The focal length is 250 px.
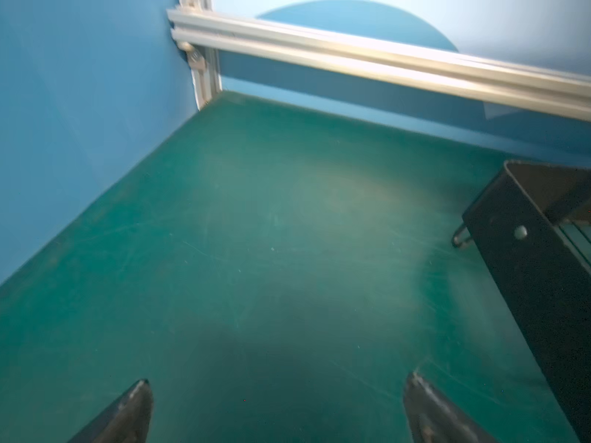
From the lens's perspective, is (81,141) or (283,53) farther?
(283,53)

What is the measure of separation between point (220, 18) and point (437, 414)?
1.325ft

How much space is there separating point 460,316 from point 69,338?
275mm

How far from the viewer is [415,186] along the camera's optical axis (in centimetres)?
29.1

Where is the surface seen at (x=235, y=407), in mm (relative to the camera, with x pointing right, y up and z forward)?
(-35, -102, 135)

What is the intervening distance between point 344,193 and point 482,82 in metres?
0.200

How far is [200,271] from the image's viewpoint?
18.9 centimetres

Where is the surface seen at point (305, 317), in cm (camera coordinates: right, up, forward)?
(0.6, -6.5, 17.5)

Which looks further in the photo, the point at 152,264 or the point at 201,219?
the point at 201,219

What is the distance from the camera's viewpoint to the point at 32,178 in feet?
0.690

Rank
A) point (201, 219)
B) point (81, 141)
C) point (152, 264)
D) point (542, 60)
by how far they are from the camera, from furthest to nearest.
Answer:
1. point (542, 60)
2. point (81, 141)
3. point (201, 219)
4. point (152, 264)

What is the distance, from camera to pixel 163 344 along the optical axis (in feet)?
0.496

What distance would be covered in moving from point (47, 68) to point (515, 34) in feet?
1.525

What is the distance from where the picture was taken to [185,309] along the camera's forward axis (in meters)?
0.168

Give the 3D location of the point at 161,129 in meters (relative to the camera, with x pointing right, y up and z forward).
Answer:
(-0.190, 0.120, 0.347)

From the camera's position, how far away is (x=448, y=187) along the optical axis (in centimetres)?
29.7

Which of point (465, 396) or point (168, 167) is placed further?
point (168, 167)

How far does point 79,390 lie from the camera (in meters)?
0.128

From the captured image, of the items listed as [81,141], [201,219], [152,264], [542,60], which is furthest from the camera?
[542,60]

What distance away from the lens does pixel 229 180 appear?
0.863 feet

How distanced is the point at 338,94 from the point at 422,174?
16.0 centimetres

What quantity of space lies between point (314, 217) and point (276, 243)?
48 mm

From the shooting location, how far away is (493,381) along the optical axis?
0.165m
